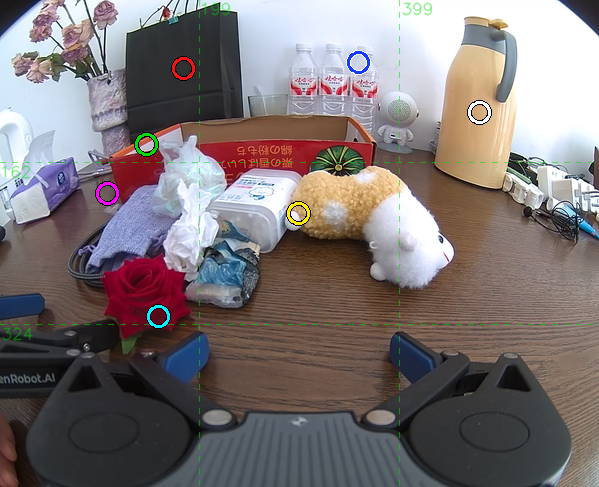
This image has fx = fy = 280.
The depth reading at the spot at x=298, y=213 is 220 mm.
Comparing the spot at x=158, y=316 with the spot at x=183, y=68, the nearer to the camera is the spot at x=158, y=316.
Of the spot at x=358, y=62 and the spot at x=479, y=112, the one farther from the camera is the spot at x=358, y=62.
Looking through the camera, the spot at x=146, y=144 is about 356 mm away.
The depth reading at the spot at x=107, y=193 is 373 mm.
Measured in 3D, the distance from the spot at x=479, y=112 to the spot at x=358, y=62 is 270 mm.
